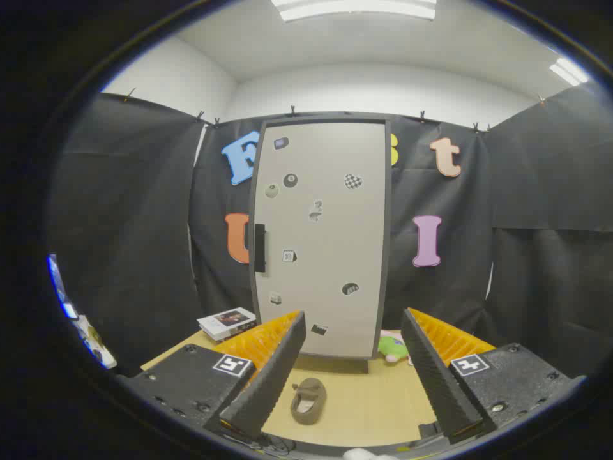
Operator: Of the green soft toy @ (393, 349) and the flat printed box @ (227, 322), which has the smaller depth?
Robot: The green soft toy is in front.
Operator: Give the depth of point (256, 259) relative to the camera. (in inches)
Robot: Roughly 23.6 in.
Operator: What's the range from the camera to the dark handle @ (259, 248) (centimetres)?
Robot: Depth: 59.6 cm.
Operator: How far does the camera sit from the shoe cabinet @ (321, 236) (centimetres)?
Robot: Looks like 55.0 cm.
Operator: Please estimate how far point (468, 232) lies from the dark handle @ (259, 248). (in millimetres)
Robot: 1054 mm or so.
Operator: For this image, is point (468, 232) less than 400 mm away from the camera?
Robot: No.
